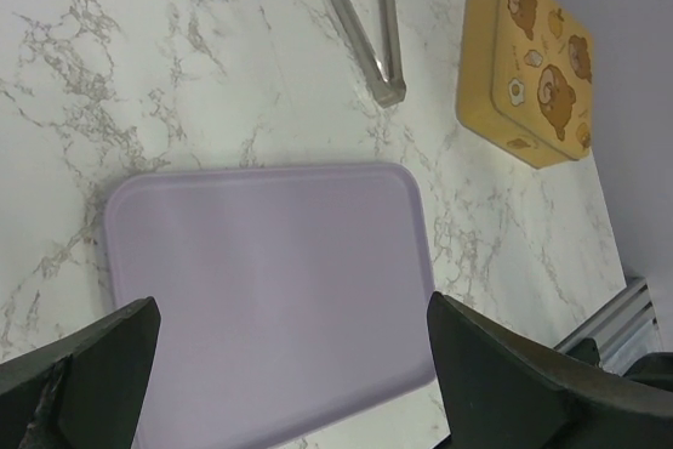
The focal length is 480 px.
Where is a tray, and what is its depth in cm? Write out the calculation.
Location: (289, 405)
Edges: (254, 168), (295, 437)
Size in pixels = √((295 − 254)² + (437 − 168)²) = 272 px
Actual size ≈ 22.2 cm
Depth = focal length × actual size / size in pixels = 480 × 22.2 / 272 = 39.2 cm
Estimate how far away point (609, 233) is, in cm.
71.7
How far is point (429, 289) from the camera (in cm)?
48.3
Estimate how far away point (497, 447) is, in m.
0.098
